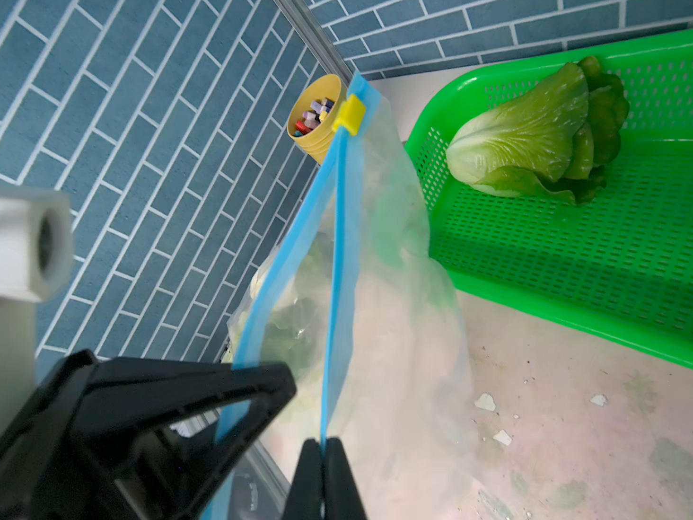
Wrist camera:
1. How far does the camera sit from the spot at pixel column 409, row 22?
580 mm from the camera.
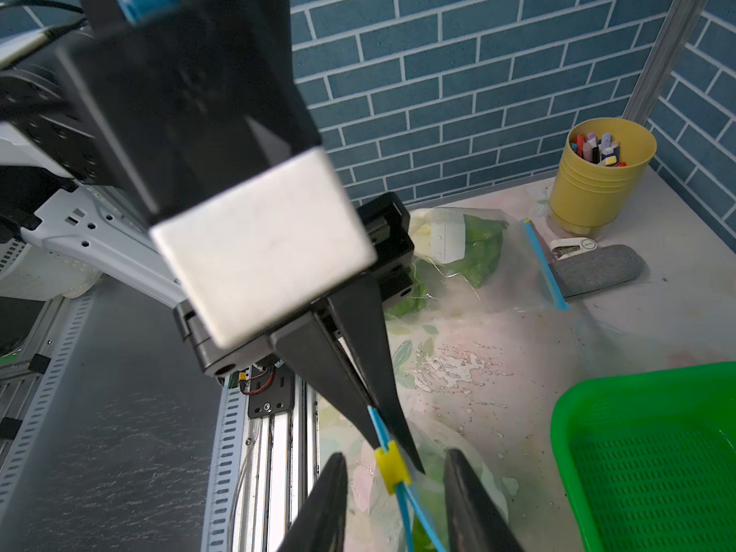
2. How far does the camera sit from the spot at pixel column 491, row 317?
498 mm from the camera.
